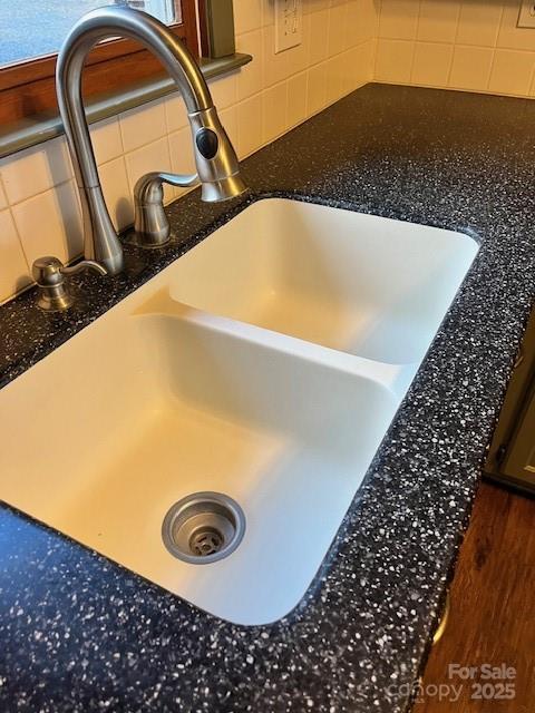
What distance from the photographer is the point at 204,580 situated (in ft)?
2.25

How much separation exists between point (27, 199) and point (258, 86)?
59 cm

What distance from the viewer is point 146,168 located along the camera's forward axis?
94cm

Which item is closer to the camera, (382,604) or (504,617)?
(382,604)

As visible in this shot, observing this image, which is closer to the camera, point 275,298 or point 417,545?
point 417,545

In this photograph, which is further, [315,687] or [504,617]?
[504,617]

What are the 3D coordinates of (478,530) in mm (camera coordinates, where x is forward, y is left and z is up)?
(1501, -540, -446)

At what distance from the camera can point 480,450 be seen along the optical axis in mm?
573

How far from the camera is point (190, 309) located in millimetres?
832

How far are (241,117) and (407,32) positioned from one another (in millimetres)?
674

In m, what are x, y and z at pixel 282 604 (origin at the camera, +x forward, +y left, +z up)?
(0.63, -0.02, -0.27)

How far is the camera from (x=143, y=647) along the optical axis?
424mm

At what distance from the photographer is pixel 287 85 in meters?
1.25

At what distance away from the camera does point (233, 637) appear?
428mm

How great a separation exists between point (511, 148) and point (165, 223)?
0.78 metres

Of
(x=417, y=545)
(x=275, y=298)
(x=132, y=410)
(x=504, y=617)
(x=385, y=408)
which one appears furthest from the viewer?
(x=504, y=617)

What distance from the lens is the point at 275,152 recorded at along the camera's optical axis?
1.23 m

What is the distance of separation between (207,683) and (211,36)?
0.96 metres

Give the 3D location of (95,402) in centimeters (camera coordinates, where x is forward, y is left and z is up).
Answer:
(80, 23, -6)

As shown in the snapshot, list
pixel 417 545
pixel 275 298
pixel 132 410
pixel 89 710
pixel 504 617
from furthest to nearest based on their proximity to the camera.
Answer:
pixel 504 617 → pixel 275 298 → pixel 132 410 → pixel 417 545 → pixel 89 710

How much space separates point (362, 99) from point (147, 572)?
1.29m

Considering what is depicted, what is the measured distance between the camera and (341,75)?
57.7 inches

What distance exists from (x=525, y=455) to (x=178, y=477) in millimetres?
979
